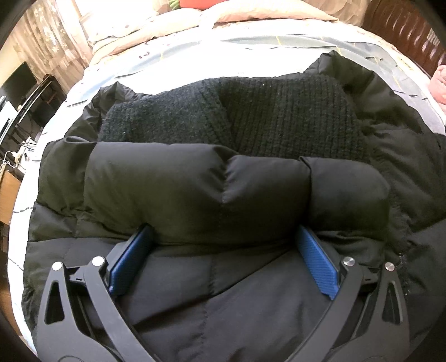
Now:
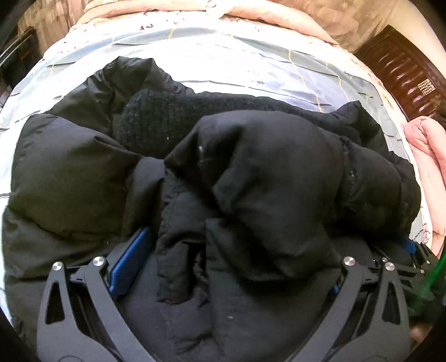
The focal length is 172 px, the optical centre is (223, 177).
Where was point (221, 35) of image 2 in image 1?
[207, 43]
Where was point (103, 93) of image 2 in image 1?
[93, 117]
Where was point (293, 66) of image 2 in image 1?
[283, 49]
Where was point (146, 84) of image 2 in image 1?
[115, 101]
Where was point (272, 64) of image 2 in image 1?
[258, 53]
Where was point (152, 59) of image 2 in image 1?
[117, 82]
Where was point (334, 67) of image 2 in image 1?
[331, 39]
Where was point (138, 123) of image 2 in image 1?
[108, 128]
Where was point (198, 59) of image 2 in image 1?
[182, 70]
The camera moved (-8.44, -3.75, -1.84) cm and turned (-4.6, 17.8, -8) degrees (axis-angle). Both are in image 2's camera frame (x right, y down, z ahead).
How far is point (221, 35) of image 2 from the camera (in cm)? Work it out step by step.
In image 1: (207, 43)
Lens distortion: too large to triangulate
Depth by eye ≈ 32.3 cm
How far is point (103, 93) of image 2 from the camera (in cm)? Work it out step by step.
In image 1: (93, 117)
Lens distortion: too large to triangulate
Depth by eye ≈ 12.0 cm
